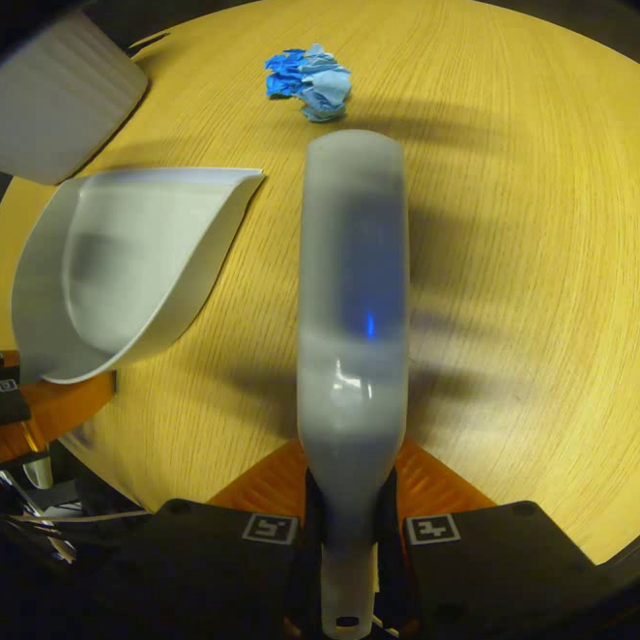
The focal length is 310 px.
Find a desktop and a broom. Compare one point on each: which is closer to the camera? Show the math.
Desktop: pixel (577, 270), depth ≈ 13.0 cm
Broom: pixel (353, 289), depth ≈ 9.4 cm
Depths: 9.4 < 13.0
Closer to the camera: broom
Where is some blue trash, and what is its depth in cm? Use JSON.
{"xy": [310, 81], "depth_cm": 14.3}
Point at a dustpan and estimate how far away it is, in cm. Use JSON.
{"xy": [132, 260], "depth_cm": 16.9}
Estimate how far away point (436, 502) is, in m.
0.078
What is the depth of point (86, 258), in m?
0.177
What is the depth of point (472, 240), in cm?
14.0
